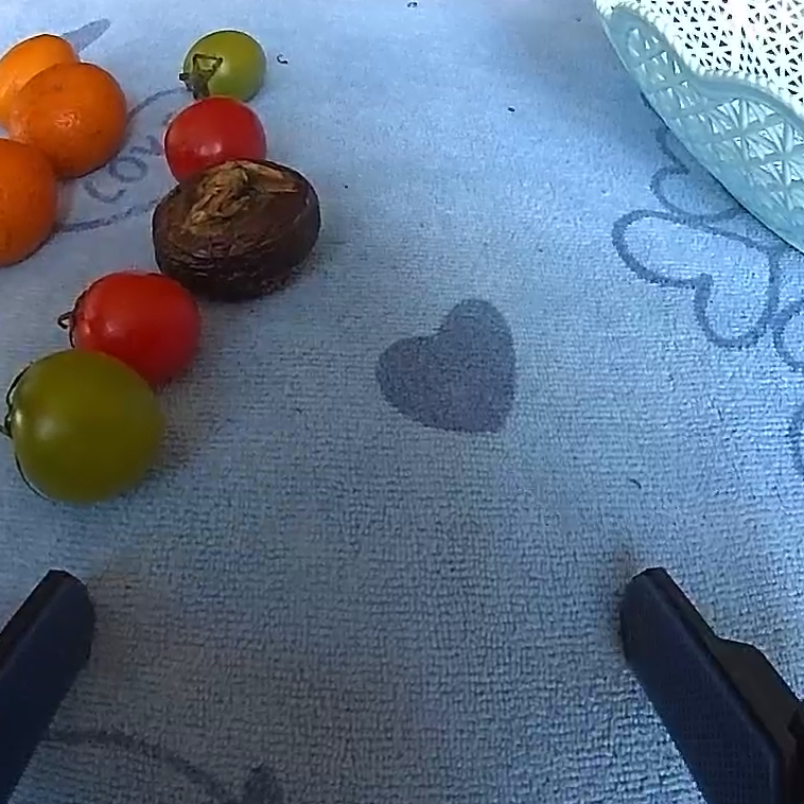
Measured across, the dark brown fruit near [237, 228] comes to 0.039 m.
